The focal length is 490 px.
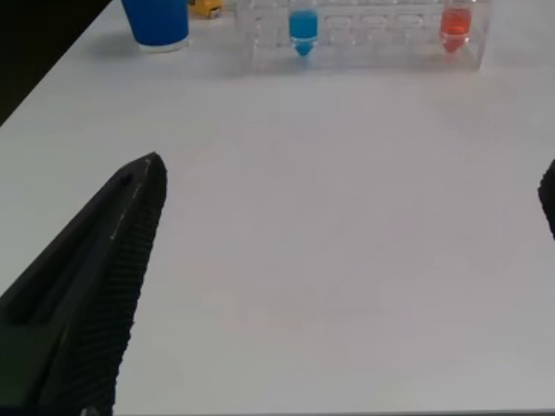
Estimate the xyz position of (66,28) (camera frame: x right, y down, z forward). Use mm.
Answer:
(-1075, -923, 2549)

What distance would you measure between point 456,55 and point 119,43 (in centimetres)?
36.5

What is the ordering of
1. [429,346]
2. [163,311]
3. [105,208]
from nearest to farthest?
[105,208] → [429,346] → [163,311]

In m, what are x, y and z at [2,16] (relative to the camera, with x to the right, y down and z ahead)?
(-1.485, -1.043, 2.709)

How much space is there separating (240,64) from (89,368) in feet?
1.480

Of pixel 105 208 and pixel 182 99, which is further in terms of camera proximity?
pixel 182 99

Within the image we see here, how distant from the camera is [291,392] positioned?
9.39 inches

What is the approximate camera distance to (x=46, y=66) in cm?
224.3

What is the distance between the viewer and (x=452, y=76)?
0.458m

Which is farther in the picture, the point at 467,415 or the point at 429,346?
the point at 429,346

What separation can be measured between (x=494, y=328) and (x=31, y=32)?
280.4 cm

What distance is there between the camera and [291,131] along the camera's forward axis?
1.328 ft

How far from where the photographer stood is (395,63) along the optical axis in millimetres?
478

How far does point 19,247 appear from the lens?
1.069 feet

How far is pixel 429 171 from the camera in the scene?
1.168 ft

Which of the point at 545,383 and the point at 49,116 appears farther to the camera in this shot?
the point at 49,116

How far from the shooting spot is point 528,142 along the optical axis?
1.229 ft

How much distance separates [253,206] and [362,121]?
133mm

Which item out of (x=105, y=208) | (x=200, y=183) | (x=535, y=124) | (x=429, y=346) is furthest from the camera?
(x=535, y=124)

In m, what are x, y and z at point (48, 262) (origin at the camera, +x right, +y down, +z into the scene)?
(-0.038, 0.009, 0.086)

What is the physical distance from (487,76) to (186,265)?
1.104 feet

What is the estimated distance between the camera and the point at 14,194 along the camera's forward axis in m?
0.367

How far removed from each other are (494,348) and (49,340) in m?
0.231
